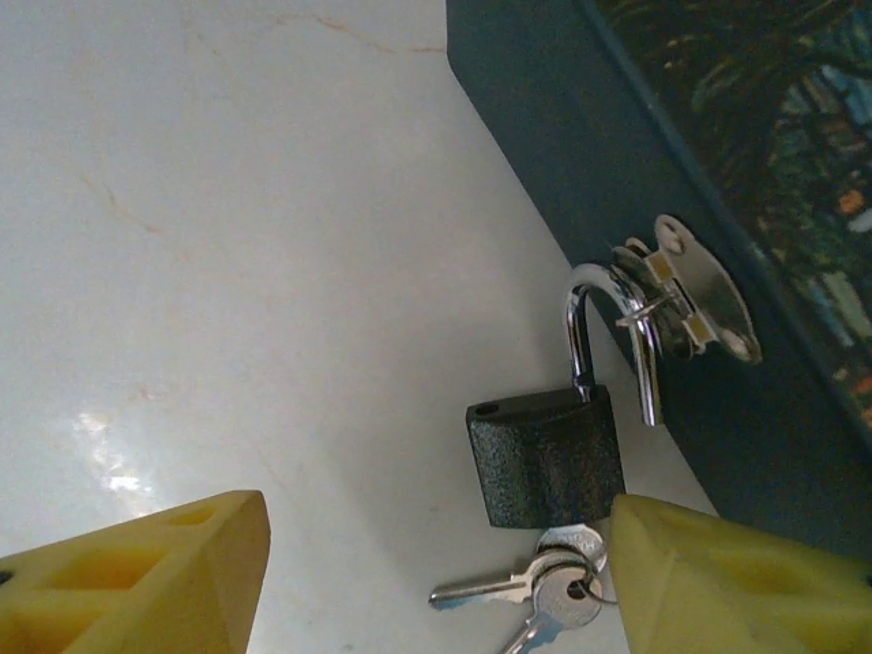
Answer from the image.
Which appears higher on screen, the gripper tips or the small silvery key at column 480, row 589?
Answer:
In the camera image, the gripper tips appear higher than the small silvery key at column 480, row 589.
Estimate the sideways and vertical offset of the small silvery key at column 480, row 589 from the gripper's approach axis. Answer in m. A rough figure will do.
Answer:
It's 0.01 metres right and 0.04 metres down.
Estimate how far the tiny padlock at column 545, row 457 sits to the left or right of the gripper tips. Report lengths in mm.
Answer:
Looks like 22 millimetres right.
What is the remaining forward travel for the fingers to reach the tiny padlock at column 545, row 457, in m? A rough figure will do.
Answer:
0.02 metres ahead.
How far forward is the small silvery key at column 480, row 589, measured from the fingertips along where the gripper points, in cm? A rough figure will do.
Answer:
Something like 2 centimetres.
